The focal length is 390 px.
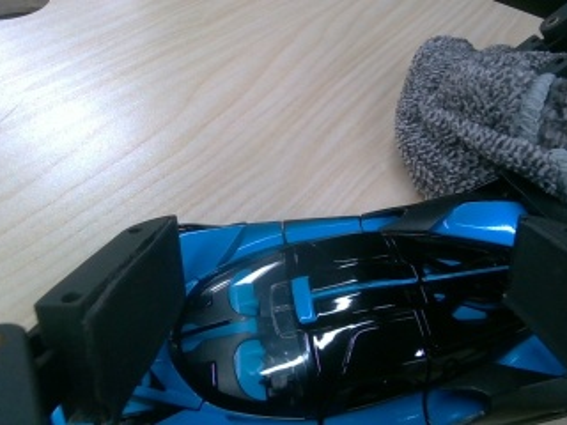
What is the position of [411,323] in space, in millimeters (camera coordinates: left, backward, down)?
(-30, -88, 26)

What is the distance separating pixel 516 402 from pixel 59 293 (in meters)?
0.098

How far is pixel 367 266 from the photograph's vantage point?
0.317 ft

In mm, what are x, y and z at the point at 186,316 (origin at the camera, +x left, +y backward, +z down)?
(22, -89, 24)

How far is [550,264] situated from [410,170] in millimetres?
89

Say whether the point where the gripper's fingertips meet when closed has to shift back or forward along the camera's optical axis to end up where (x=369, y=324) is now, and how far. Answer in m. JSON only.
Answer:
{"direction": "back", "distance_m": 0.025}

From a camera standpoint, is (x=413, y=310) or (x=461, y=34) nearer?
(x=413, y=310)

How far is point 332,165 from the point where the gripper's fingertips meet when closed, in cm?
6.0

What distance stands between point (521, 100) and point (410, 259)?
0.070 metres

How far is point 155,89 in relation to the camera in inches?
7.58

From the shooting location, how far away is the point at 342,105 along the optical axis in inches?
7.57

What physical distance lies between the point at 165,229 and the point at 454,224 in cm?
8.2

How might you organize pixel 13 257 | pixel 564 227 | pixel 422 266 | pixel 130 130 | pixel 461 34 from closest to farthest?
pixel 564 227, pixel 422 266, pixel 13 257, pixel 130 130, pixel 461 34

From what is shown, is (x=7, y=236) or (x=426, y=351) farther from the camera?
(x=7, y=236)

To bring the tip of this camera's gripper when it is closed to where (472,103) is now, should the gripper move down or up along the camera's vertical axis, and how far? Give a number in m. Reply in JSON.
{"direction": "up", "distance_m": 0.047}

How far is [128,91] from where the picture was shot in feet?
0.624

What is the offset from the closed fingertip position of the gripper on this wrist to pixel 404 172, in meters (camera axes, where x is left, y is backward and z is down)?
(-0.036, -0.053, -0.025)

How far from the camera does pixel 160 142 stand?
0.170 metres

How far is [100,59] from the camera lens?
8.08 inches

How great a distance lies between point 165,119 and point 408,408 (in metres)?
0.152

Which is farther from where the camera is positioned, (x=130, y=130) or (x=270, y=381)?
(x=130, y=130)

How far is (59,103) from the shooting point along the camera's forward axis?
0.182m

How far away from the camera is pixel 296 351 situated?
8.7cm

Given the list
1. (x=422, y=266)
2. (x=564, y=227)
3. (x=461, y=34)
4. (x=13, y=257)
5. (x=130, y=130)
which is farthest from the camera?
(x=461, y=34)

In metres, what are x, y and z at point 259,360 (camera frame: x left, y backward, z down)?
(0.005, -0.088, 0.034)

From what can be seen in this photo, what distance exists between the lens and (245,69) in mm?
207

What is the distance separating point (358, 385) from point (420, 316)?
2.2cm
